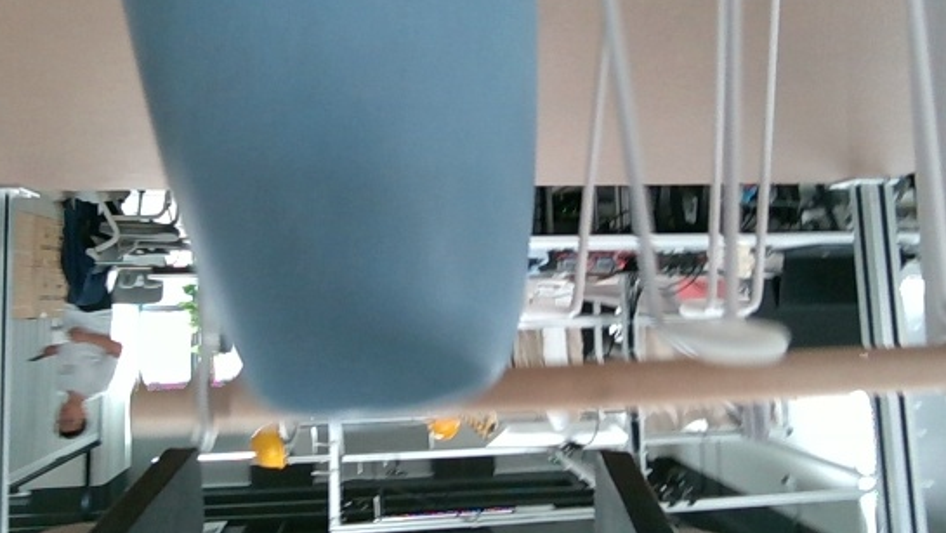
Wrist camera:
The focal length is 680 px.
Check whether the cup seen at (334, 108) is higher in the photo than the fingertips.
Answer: yes
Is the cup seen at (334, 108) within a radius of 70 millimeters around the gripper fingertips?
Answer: no
